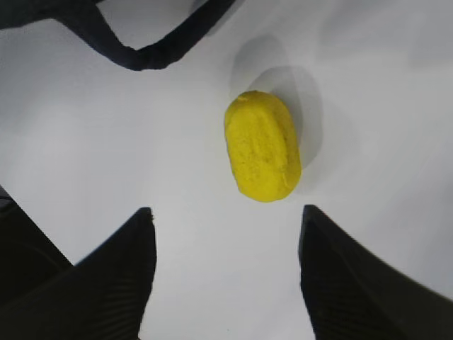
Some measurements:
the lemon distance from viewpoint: 194 mm
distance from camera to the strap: 183 mm
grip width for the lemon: 41 mm
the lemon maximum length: 66 mm
